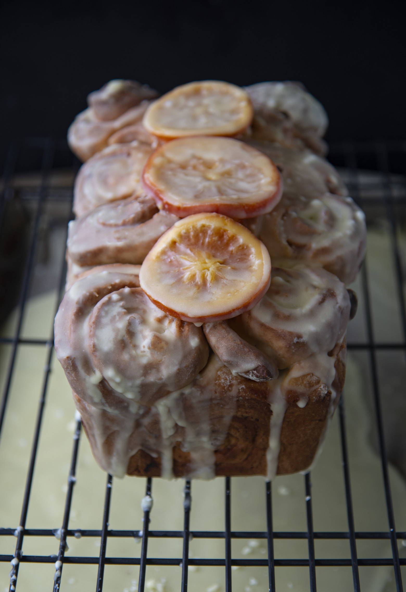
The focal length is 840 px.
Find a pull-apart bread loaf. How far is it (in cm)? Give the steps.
Pixel: (206, 279)
Edge pixels: (206, 477), (209, 80)
Span in pixels = √((209 − 206)² + (477 − 80)²) = 397 px
Physical span ≈ 17.2 cm
Distance = focal length × physical span / span in pixels = 840 × 17.2 / 397 = 36.4 cm
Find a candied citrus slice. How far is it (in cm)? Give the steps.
Pixel: (212, 178)
Edge pixels: (143, 171), (281, 185)
Span in pixels = √((281 − 143)² + (185 − 171)²) = 139 px
Physical span ≈ 6.2 cm
Distance = focal length × physical span / span in pixels = 840 × 6.2 / 139 = 37.5 cm
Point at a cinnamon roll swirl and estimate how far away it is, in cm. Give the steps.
Pixel: (122, 343)
Edge pixels: (62, 299), (184, 386)
Span in pixels = √((184 − 62)² + (386 − 299)²) = 150 px
Physical span ≈ 6.0 cm
Distance = focal length × physical span / span in pixels = 840 × 6.0 / 150 = 33.6 cm
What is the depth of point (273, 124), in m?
0.437
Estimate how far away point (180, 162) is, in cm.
38.6
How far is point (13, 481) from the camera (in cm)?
45.4
